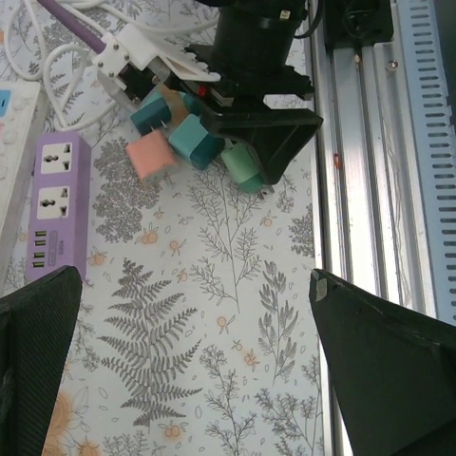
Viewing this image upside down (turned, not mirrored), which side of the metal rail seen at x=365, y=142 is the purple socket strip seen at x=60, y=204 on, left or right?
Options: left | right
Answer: right
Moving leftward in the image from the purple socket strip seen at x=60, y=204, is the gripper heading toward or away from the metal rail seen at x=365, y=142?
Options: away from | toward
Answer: away from
